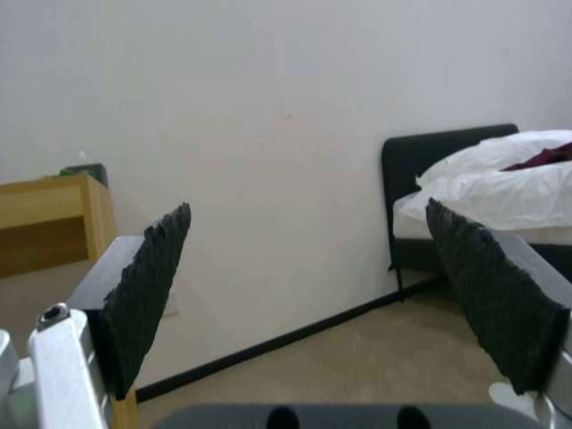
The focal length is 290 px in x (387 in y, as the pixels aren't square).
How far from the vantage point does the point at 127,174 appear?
4.282 feet

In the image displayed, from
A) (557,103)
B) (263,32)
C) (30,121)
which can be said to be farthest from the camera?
(557,103)

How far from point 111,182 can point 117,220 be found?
0.13 meters

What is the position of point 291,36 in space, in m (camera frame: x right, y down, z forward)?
(0.026, -0.732, 1.575)

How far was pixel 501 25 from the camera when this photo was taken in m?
2.15

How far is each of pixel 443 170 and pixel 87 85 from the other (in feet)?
6.01

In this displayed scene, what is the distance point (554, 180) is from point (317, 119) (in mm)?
1039

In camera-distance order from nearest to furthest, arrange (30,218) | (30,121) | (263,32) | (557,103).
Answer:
(30,218)
(30,121)
(263,32)
(557,103)

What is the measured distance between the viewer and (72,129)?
123.1cm

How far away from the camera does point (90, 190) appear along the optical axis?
888mm

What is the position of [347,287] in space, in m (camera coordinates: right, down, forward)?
(0.354, 0.318, 1.710)

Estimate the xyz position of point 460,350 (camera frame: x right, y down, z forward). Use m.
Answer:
(0.717, 0.418, 1.196)

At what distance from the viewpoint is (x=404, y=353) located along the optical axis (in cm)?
126.3

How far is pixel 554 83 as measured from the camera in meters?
2.40

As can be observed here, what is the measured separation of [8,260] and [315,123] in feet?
4.71

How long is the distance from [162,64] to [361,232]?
4.146 ft

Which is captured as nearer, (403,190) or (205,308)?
(205,308)

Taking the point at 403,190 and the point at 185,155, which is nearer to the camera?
the point at 185,155

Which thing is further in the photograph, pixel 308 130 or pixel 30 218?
pixel 308 130

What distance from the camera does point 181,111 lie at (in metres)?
1.38

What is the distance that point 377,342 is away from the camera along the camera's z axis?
4.578ft

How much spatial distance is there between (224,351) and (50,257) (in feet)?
2.64

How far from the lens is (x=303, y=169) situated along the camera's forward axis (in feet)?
5.31
